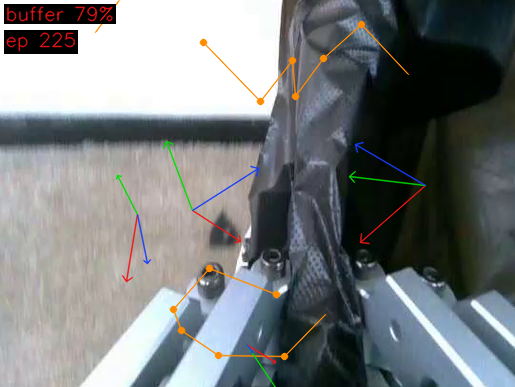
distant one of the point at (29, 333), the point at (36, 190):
point at (36, 190)
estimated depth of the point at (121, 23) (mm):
410
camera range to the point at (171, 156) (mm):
559
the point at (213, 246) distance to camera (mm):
505
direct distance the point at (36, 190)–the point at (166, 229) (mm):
205
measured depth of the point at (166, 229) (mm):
504
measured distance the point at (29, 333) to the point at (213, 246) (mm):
253
